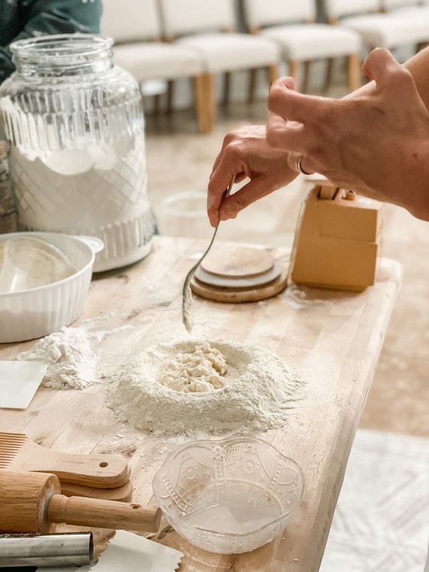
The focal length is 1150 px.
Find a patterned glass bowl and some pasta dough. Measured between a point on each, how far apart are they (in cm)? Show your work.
Patterned glass bowl: pixel (229, 493), depth ≈ 99.3 cm
Pasta dough: pixel (195, 371), depth ≈ 112.6 cm
Offset in the image plane ≈ 10.2 cm
Depth offset = 112.6 − 99.3 = 13.3 cm
Distance = √(offset in the image plane² + depth offset²) = √(10.2² + 13.3²) = 16.8 cm
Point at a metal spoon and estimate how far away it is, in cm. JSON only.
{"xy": [191, 273], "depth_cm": 121.5}
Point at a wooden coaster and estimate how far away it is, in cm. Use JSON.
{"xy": [240, 292], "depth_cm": 130.1}
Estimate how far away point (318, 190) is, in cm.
131.9
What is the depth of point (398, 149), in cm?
95.4
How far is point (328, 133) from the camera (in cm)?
98.4
